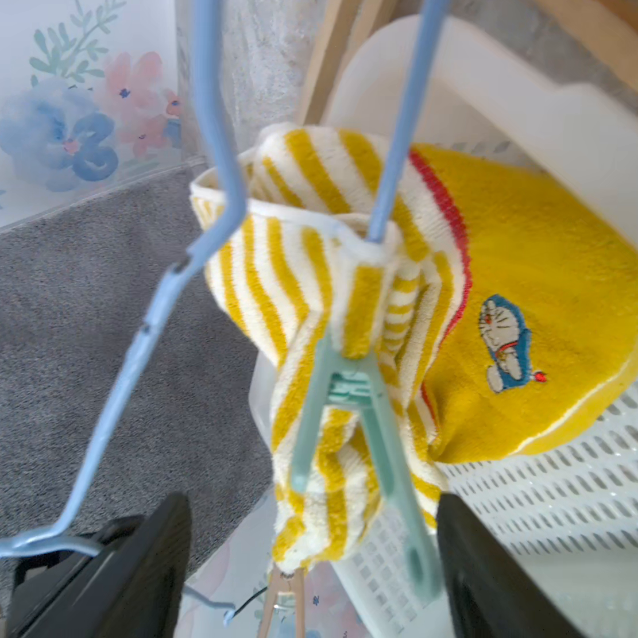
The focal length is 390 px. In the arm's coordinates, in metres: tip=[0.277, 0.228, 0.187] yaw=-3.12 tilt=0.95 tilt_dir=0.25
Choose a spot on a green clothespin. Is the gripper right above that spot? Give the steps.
Green clothespin: pixel (348, 383)
Spot straight below the gripper: (580, 308)
Gap right in the image ~ -0.021 m
Gap up in the image ~ 0.008 m, after correcting for the viewing angle (in raw pixels, the point is below the landing spot)
Image right, in the arm's axes = (cos(yaw), sin(yaw)) = (cos(-3.12), sin(-3.12)) = (-1.000, -0.022)
Image up, in the arm's axes = (-sin(yaw), cos(yaw)) = (0.022, -1.000)
Move = gap right * image right + gap up * image up = -0.021 * (-1.000, -0.022) + 0.008 * (0.022, -1.000) = (0.021, -0.008) m
Target = tip + move = (0.277, 0.228) + (0.021, -0.008) = (0.298, 0.220) m
Distance to move = sqrt(0.021**2 + (-0.008)**2) = 0.022 m
Lined up (within 0.02 m)? 0.022 >= 0.02, so no
